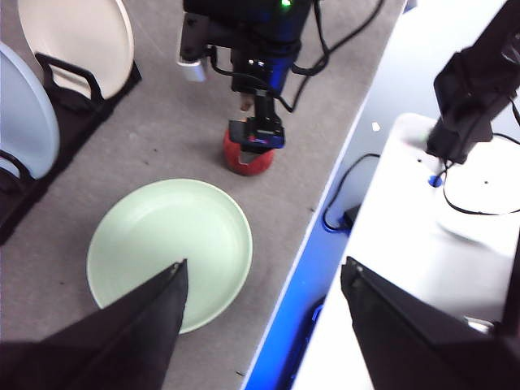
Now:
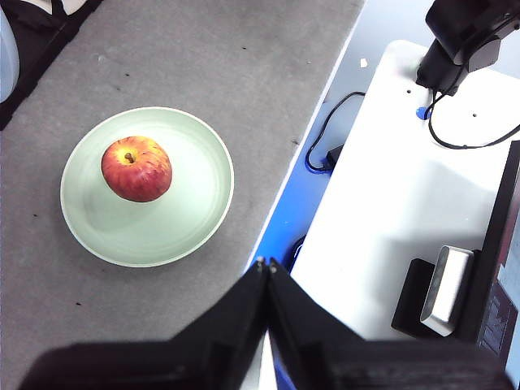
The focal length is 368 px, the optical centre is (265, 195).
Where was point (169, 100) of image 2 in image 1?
[192, 172]
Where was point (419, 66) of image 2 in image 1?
[428, 136]
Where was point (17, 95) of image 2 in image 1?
[55, 170]
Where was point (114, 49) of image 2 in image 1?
[145, 127]
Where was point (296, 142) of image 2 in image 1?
[312, 209]
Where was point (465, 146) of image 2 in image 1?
[479, 212]
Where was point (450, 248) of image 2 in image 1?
[470, 320]
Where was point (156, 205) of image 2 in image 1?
hidden
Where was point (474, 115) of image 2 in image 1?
[486, 182]
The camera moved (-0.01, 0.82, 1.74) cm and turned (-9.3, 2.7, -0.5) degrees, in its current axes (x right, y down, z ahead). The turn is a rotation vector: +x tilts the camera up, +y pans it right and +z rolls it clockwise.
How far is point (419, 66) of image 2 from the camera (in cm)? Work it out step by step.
In image 1: (428, 136)
Lens distortion: small
Corrected for the turn = (428, 136) rotated by (9.3, -2.7, 0.5) degrees = (414, 76)
Parallax in y = 76 - 66 = 10 px
Pixels from centre = 76 - 195 = -119 px
Depth = (focal length · move down - pixels from centre · move ahead) / parallax = (368 · 0.82 - (-119) · 1.74) / 10 = (301.76 - (-207.06)) / 10 = 508.82 / 10 = 50.9 cm
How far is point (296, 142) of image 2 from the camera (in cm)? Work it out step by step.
In image 1: (312, 209)
Lens distortion: small
Corrected for the turn = (312, 209) rotated by (9.3, -2.7, 0.5) degrees = (295, 149)
Parallax in y = 149 - 142 = 7 px, too small to triangulate
Estimated depth ≈ 48.1 cm
